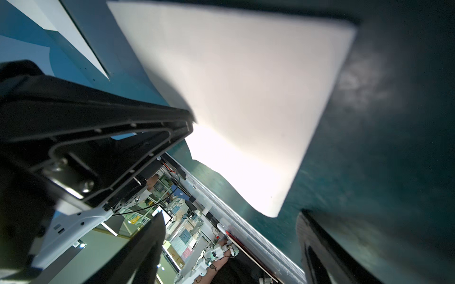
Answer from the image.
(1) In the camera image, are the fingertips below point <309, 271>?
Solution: No.
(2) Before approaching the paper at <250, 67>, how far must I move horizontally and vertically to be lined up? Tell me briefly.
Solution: It needs 0.6 cm to the right and 8.3 cm up.
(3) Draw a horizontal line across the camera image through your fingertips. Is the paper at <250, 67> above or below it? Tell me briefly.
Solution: The paper at <250, 67> appears above the fingertips in the camera image.
